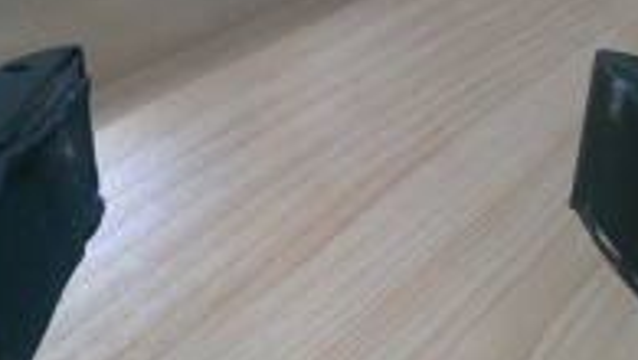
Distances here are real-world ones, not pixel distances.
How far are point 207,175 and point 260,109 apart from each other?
31 mm

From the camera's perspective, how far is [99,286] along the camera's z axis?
0.181 metres

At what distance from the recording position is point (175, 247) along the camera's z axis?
194mm

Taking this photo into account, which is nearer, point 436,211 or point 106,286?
point 106,286

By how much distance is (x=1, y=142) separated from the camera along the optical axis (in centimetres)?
7.9

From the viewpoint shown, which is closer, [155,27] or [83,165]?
[83,165]

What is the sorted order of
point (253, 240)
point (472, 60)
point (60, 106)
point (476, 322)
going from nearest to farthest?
1. point (60, 106)
2. point (253, 240)
3. point (476, 322)
4. point (472, 60)

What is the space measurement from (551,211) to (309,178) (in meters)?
0.097

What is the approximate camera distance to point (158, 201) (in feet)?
0.649

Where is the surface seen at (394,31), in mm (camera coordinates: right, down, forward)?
(29, -57, 270)

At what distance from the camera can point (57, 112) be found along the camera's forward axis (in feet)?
0.304

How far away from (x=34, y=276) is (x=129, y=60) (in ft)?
0.447

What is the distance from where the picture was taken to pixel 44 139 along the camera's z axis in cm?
8.9

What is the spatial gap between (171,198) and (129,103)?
3.2 centimetres

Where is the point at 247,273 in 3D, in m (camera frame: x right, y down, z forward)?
(-0.020, 0.025, 0.200)

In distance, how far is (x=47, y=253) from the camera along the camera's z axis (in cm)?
9.2

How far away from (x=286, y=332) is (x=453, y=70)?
129mm

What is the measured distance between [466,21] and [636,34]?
0.107 meters

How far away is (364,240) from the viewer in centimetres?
22.2

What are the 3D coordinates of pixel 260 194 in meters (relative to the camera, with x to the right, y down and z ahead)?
(-0.018, 0.004, 0.213)

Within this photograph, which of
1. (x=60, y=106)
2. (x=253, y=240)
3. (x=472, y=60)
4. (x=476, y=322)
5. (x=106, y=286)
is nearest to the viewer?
(x=60, y=106)

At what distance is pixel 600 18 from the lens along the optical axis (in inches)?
13.27

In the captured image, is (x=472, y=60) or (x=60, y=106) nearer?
(x=60, y=106)
